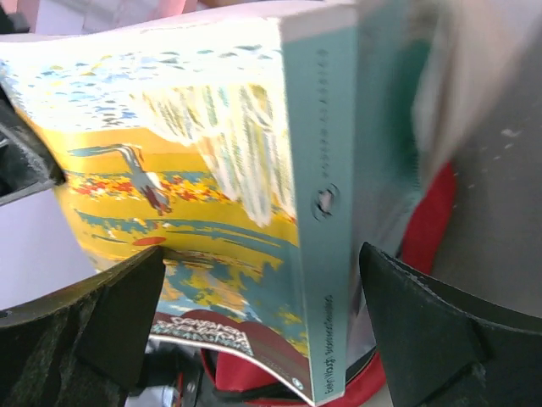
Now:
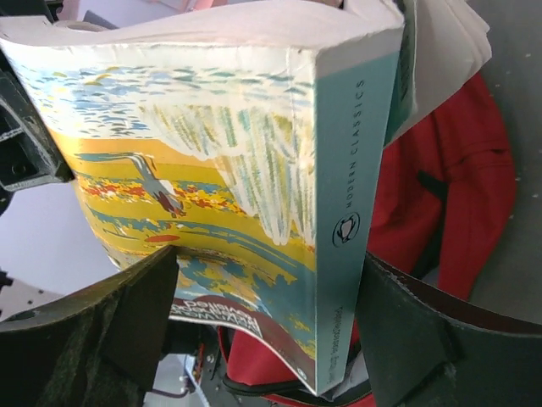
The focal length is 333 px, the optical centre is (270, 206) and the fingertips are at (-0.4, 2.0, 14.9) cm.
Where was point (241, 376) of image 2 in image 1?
[231, 384]
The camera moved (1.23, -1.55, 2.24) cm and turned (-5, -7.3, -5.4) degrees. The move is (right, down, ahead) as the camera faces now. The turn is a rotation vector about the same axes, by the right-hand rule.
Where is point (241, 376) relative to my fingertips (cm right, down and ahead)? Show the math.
Match in image 1: (231, 384)
Lens distortion: small
Corrected for the turn = (231, 384) rotated by (5, 7.3, 5.4) degrees = (260, 345)
Parallax in y = 345 - 376 = -31 px
Pixels from centre = 345 - 206 = 139 px
Depth = (focal length · move down - pixels from centre · move ahead) / parallax = (333 · (-1.55) - 139 · 2.24) / (-31) = (-516.15 - 311.36) / (-31) = -827.51 / (-31) = 26.7 cm
Right of the camera = (x - centre x) · depth / focal length = (241 - 270) · 26.7 / 333 = -2.3 cm
Down from the camera = (y - centre y) · depth / focal length = (376 - 206) · 26.7 / 333 = 13.6 cm
From the fingertips = (right, down, depth) - fingertips = (-2.3, 13.6, 26.7) - (-0.4, 2.0, 14.9) = (-1.9, 11.6, 11.8) cm
If I closed now, would that point be between the fingertips? no
